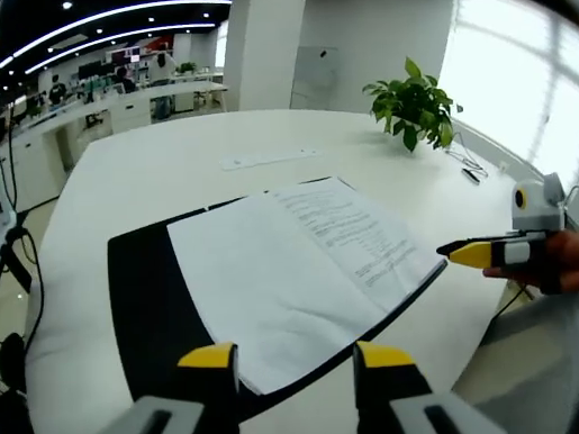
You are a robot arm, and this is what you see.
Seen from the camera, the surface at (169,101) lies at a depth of 373.3 cm.
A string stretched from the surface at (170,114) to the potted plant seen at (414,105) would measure 462.8 cm.
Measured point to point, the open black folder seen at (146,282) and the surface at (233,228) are 15.3 cm apart.
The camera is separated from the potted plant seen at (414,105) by 73.6 cm.
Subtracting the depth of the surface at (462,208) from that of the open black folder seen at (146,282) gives -28.4 cm.
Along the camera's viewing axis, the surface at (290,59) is 258.4 cm out.
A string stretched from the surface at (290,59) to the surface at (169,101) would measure 256.8 cm.
